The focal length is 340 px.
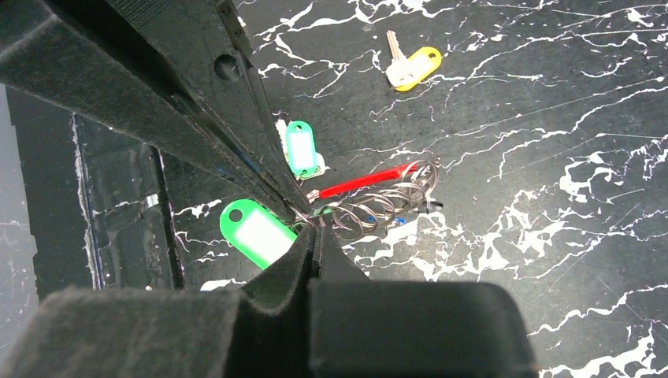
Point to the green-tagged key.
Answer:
[256, 232]

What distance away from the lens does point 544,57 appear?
0.909 feet

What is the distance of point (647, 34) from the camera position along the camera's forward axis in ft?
0.893

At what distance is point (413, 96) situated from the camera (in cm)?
28.2

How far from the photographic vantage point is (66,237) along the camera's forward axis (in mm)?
291

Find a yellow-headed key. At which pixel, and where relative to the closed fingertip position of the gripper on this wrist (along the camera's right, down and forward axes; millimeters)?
(413, 69), offset (73, -119, 132)

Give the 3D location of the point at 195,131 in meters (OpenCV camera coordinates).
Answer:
(-0.048, -0.021, 0.118)

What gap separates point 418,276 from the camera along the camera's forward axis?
0.261 m

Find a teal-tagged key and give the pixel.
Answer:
(301,148)

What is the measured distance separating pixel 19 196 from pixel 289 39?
0.278 meters

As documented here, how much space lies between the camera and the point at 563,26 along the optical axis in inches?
10.99

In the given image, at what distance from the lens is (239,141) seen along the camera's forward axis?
0.417ft

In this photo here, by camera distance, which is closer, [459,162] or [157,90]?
[157,90]

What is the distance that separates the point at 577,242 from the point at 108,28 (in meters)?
0.305

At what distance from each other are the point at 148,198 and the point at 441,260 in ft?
0.817

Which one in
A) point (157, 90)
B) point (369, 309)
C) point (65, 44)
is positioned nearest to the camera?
point (369, 309)

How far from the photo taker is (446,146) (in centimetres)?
27.4

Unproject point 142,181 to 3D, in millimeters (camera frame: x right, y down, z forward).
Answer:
(-168, -10, 296)

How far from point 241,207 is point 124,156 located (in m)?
0.208

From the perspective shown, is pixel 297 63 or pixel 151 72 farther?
pixel 297 63
